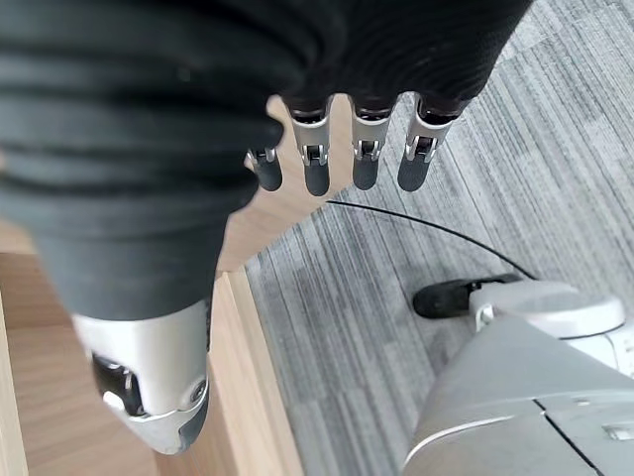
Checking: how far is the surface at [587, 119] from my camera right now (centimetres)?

The surface at [587, 119] sits about 52.1 cm away.

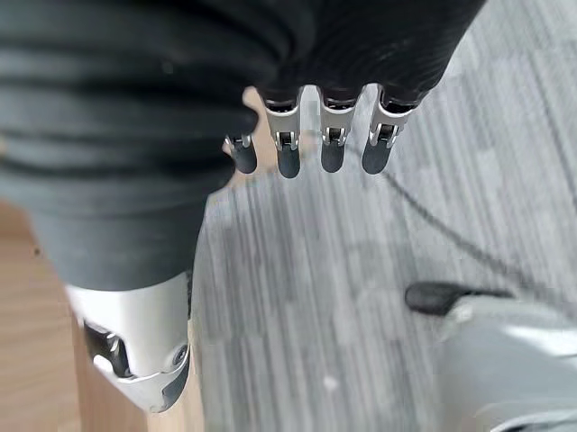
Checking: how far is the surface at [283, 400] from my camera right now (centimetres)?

The surface at [283, 400] sits about 64.9 cm away.

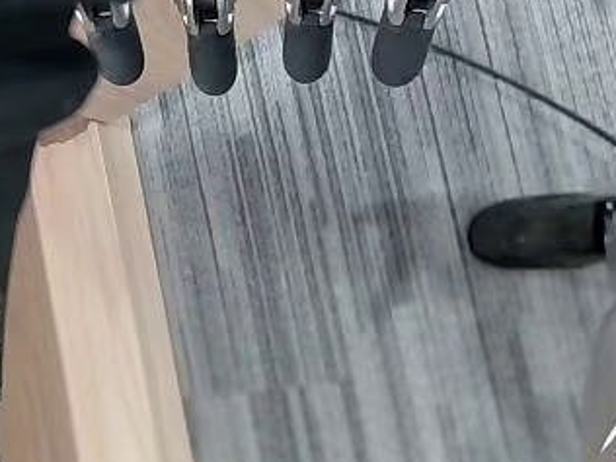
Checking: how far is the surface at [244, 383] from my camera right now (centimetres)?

The surface at [244, 383] sits about 69.4 cm away.

